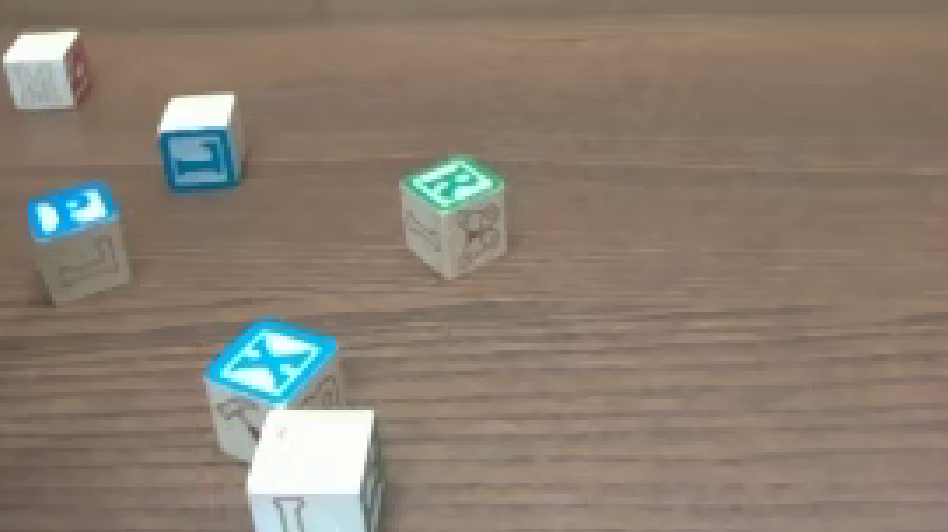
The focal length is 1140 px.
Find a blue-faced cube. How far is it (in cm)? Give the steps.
Location: (278, 369)
Edge pixels: (210, 414), (334, 343)
Apparent size = √((334 - 210)² + (414 - 343)²) = 143 px
Physical size ≈ 4.2 cm
Distance = focal length · physical size / apparent size = 1140 · 4.2 / 143 = 33.5 cm
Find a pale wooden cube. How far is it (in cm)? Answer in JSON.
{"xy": [316, 470], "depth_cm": 29.9}
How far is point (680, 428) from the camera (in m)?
0.34
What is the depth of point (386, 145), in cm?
51.1
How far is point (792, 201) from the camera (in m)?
0.45
